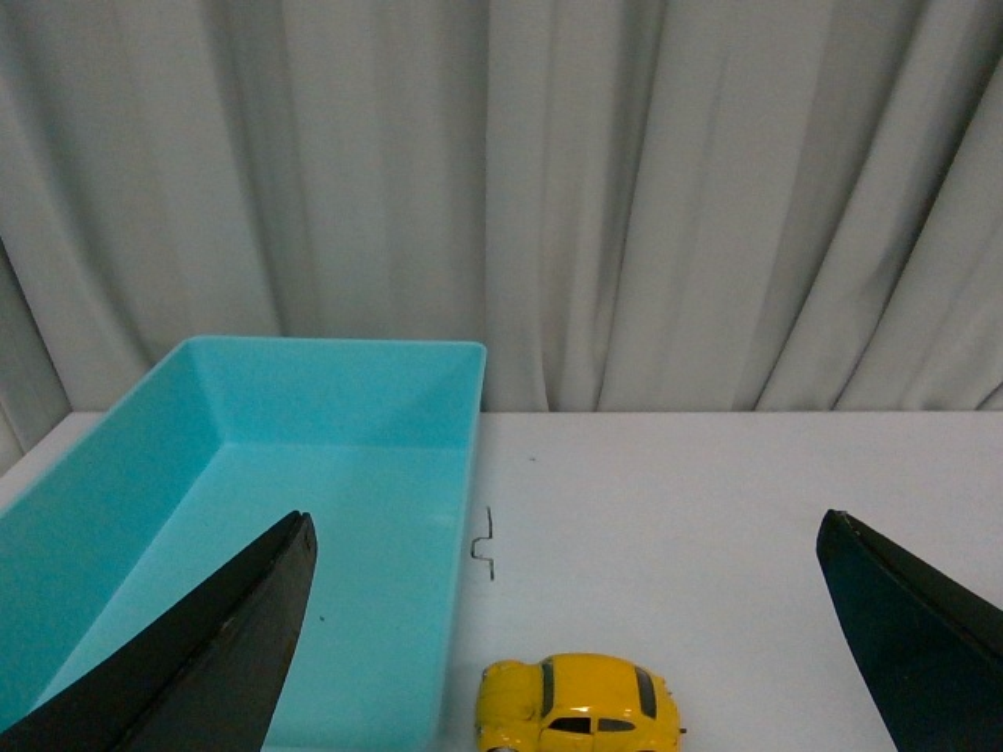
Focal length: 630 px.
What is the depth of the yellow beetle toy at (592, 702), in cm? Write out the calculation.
Physical size ≈ 10.2 cm
Edge pixels: (477, 702), (674, 702)
Size in pixels = 674 − 477 = 197 px
Distance from the camera = focal length × physical size / size in pixels = 630 × 10.2 / 197 = 32.6 cm
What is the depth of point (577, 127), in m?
0.448
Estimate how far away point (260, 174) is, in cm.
46.7
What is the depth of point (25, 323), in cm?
53.2
